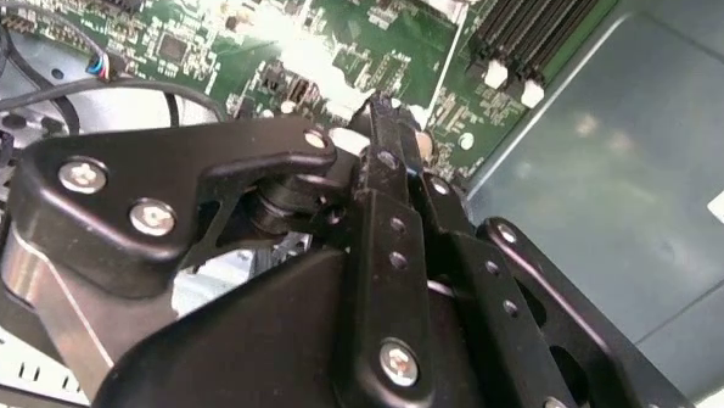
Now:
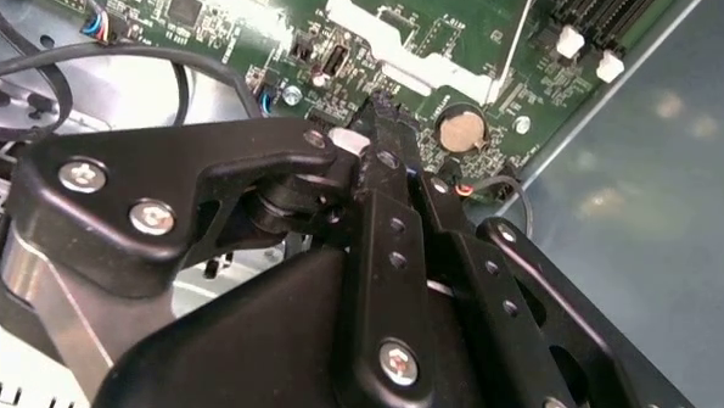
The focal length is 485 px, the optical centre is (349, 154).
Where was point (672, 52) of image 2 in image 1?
[585, 81]
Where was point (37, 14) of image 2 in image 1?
[49, 50]
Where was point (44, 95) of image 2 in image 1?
[55, 118]
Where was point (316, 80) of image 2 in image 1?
[284, 107]
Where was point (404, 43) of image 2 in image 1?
[360, 74]
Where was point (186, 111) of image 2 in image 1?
hidden
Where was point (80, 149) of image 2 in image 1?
on the gripper
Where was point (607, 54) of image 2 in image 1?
[530, 83]
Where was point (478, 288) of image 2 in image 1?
on the gripper
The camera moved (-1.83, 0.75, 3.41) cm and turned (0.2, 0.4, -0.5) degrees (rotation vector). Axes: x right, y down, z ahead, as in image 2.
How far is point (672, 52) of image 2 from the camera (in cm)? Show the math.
Same point in image 1: (585, 81)
Lens distortion: small
With the camera's turn undone = (585, 81) rotated by (-0.2, -0.4, 0.5) degrees = (581, 85)
Parallax in x = 581 - 672 = -91 px
Pixels from centre = 581 - 349 = 232 px
Depth = (focal length × move right - pixels from centre × move ahead) / parallax = (485 × (-1.83) - 232 × 3.41) / (-91) = (-887.55 - 791.12) / (-91) = -1678.67 / (-91) = 18.4 cm
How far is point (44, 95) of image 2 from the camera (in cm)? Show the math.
Same point in image 1: (55, 118)
Lens distortion: small
With the camera's turn undone = (55, 118) rotated by (-0.2, -0.4, 0.5) degrees = (51, 117)
Parallax in y = 117 - 95 = 22 px
Pixels from centre = 117 - 154 = -37 px
Depth = (focal length × move down - pixels from centre × move ahead) / parallax = (485 × 0.75 - (-37) × 3.41) / 22 = (363.75 - (-126.17)) / 22 = 489.92 / 22 = 22.3 cm
